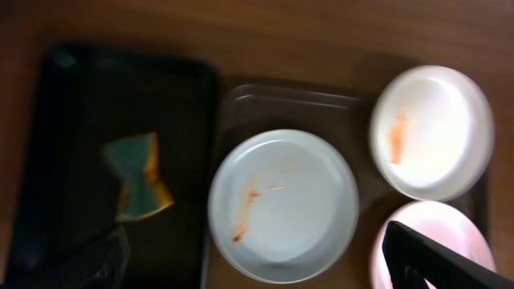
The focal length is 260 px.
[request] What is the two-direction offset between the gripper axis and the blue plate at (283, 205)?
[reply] right by 33 mm, down by 148 mm
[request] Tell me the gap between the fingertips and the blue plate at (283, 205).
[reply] 251 mm
